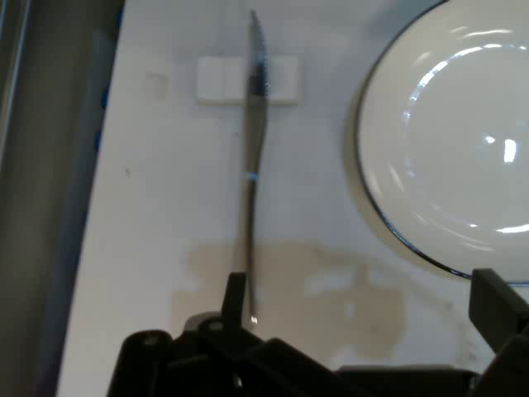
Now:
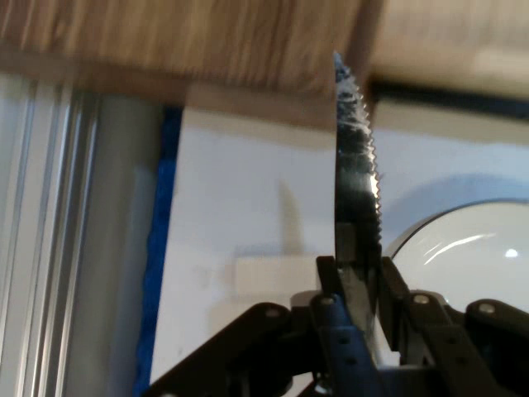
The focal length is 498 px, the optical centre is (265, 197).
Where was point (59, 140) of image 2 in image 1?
out of view
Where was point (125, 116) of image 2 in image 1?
out of view
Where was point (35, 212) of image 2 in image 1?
out of view
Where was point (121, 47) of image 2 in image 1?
out of view
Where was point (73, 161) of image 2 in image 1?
out of view
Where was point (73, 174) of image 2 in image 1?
out of view
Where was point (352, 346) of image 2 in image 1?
on the gripper
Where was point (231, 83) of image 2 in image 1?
out of view
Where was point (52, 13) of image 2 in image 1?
out of view
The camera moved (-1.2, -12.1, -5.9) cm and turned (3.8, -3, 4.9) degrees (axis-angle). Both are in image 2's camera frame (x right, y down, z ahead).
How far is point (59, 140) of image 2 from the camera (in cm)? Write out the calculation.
Match in image 1: out of view, so can't triangulate
Estimated depth ≈ 52.5 cm
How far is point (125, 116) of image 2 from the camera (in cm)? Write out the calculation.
Match in image 1: out of view, so can't triangulate
Estimated depth ≈ 70.0 cm
